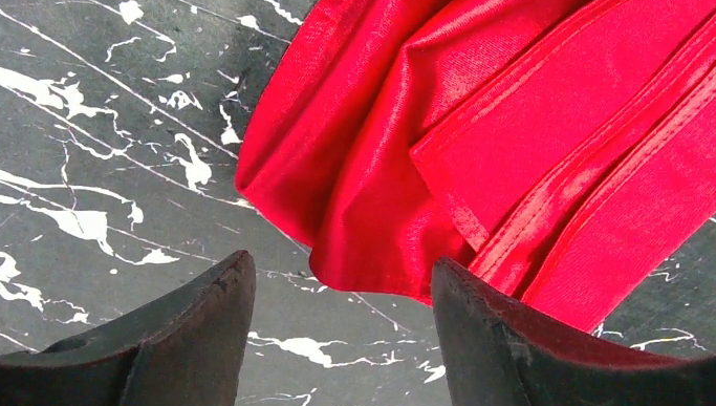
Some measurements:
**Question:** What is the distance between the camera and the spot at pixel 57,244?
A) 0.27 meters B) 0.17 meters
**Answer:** B)

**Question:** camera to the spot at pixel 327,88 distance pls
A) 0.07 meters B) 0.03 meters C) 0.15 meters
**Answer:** C)

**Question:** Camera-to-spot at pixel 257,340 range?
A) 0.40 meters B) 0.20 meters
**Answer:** B)

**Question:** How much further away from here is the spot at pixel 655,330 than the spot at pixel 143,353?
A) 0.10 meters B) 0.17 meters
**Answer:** B)

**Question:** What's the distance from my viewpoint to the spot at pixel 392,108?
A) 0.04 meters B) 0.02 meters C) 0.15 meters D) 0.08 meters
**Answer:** C)

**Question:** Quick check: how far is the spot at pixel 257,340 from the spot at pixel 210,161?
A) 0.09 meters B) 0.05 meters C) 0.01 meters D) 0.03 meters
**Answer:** A)

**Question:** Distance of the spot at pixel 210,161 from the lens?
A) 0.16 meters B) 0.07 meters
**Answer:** A)

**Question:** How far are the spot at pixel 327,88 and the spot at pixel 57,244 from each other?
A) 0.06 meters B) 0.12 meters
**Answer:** B)

